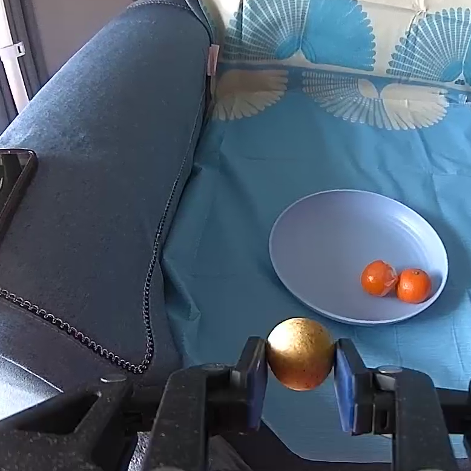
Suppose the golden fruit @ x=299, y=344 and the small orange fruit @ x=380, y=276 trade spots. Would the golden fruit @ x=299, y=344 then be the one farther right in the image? yes
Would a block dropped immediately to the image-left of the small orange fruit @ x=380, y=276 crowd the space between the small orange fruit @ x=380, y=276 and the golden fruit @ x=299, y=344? yes
